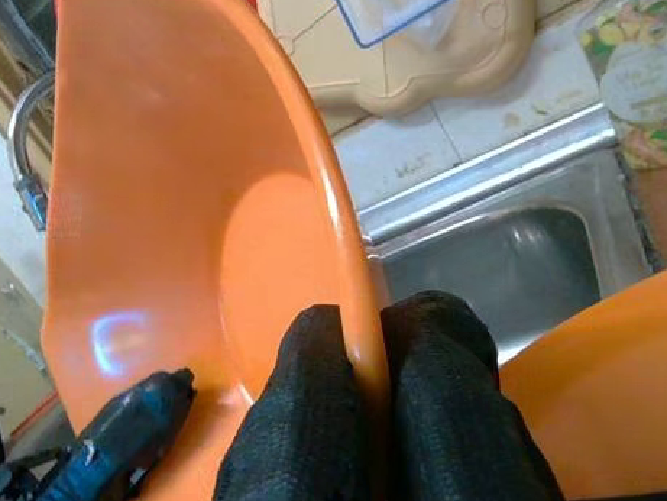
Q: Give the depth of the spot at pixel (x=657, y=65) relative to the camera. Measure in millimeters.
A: approx. 381mm
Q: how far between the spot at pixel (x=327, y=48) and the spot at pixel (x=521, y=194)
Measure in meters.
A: approx. 0.233m
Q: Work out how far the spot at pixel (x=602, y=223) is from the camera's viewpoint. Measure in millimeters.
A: approx. 400mm
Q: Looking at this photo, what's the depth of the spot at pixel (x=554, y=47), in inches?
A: approx. 20.3in
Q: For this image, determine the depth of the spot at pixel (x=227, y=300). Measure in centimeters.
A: approx. 21.5cm
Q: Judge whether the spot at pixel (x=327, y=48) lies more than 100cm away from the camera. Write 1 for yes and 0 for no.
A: 0
